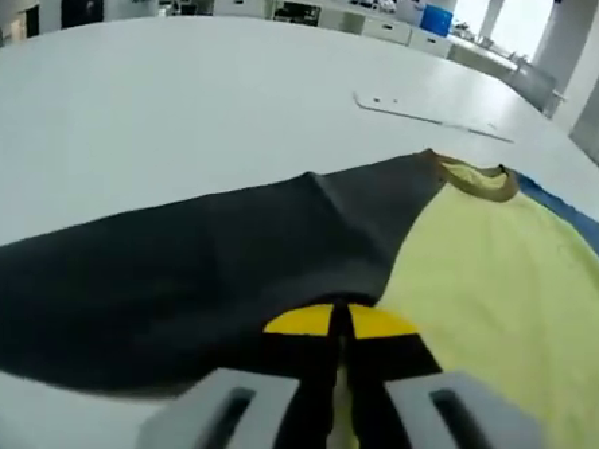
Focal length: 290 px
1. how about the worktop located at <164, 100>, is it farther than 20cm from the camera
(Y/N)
Y
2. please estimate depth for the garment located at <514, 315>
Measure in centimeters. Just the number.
15.2
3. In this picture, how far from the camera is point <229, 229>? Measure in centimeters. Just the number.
17.9
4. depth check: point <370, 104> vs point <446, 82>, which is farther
point <446, 82>
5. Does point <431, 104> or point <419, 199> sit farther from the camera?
point <431, 104>
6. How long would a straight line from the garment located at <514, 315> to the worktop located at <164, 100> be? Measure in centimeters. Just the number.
40.5
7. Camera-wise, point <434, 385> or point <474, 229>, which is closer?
point <434, 385>
